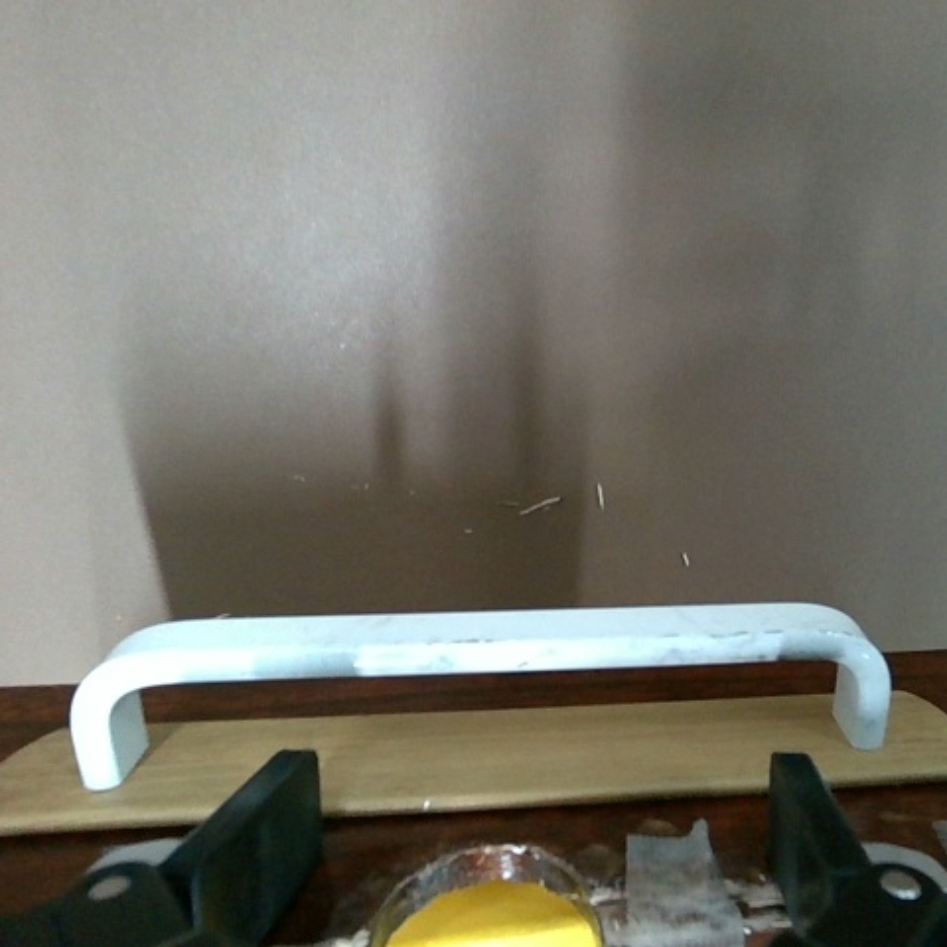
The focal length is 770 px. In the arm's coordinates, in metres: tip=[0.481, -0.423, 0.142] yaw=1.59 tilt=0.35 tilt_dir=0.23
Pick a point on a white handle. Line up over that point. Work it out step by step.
White handle: pixel (655, 636)
Spot straight below the gripper: (542, 771)
Gap right in the image ~ 0.025 m
Gap up in the image ~ 0.031 m
Image right, in the arm's axes = (cos(yaw), sin(yaw)) = (cos(1.59), sin(1.59)) = (-0.019, 1.000)
Image up, in the arm's axes = (-sin(yaw), cos(yaw)) = (-1.000, -0.019)
Move = gap right * image right + gap up * image up = 0.025 * (-0.019, 1.000) + 0.031 * (-1.000, -0.019) = (-0.031, 0.024) m
New position = tip + move = (0.481, -0.423) + (-0.031, 0.024) = (0.450, -0.399) m
Length of the move = sqrt((-0.031)**2 + 0.024**2) = 0.039 m
Lined up before the move (within 0.02 m)? 0.039 >= 0.02, so no
